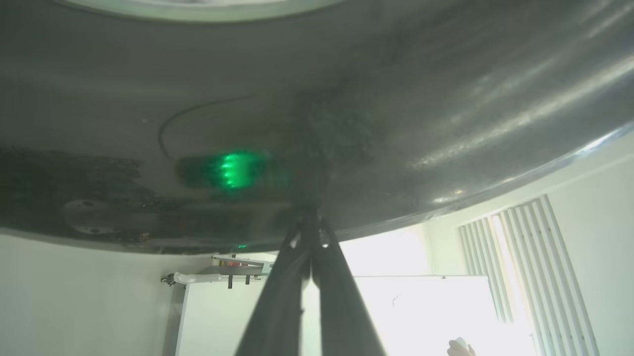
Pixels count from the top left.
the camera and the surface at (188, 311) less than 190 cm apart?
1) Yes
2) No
1) Yes
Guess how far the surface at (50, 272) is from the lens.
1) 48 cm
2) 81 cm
1) 48 cm
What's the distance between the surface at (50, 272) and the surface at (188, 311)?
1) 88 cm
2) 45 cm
2) 45 cm
